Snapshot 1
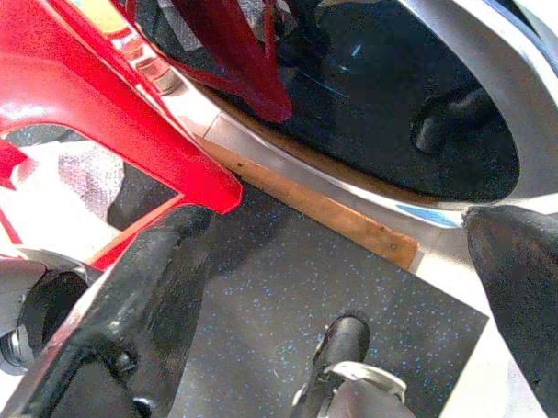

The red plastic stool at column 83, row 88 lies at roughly 306 millimetres from the camera.
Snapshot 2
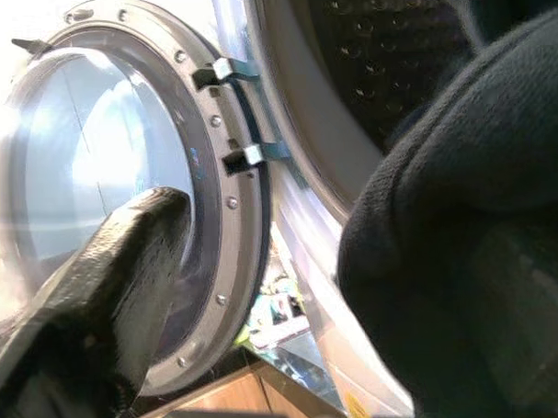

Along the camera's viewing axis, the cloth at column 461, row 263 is 81 millimetres out.
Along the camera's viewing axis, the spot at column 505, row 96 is 62 millimetres out.
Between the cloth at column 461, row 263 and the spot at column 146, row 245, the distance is 66 millimetres.
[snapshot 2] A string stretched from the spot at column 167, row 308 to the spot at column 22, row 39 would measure 482 millimetres.
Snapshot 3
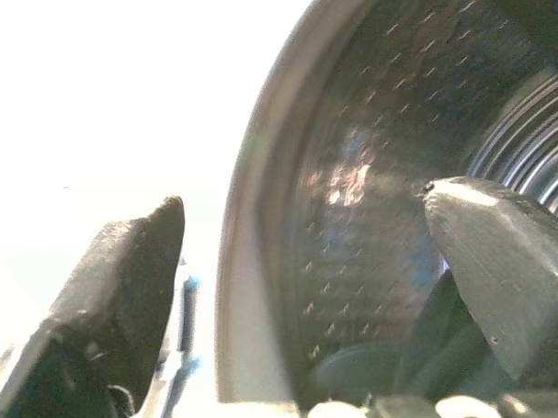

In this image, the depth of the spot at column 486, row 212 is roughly 74 millimetres.
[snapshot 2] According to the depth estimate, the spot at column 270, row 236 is 325 millimetres from the camera.
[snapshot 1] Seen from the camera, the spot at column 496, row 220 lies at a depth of 86 millimetres.
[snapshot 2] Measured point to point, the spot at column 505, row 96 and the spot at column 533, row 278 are 33 millimetres apart.
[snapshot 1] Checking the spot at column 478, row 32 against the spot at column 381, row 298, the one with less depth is the spot at column 478, row 32.
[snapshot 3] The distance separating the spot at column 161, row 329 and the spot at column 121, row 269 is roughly 21 millimetres.
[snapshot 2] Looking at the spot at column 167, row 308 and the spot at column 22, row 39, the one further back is the spot at column 22, row 39.
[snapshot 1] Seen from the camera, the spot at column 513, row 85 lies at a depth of 170 millimetres.
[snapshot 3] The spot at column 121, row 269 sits 62 millimetres from the camera.
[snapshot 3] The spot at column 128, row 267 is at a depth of 63 millimetres.
